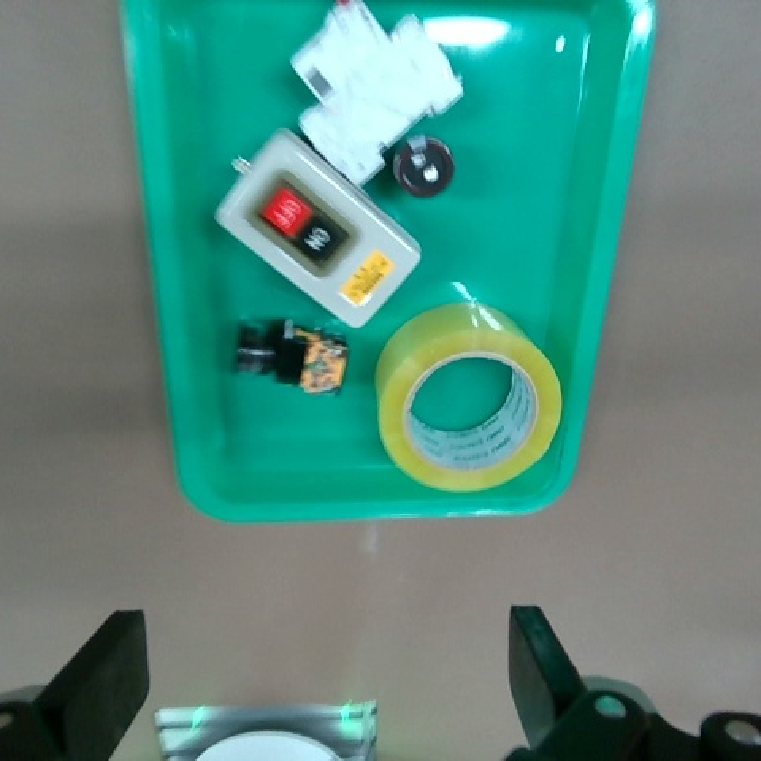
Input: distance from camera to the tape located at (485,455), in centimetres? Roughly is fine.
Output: 38 centimetres
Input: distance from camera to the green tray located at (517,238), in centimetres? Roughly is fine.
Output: 36 centimetres
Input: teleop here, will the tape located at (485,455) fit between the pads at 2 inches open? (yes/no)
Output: no
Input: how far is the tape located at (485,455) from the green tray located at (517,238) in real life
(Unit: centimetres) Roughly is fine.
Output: 13 centimetres
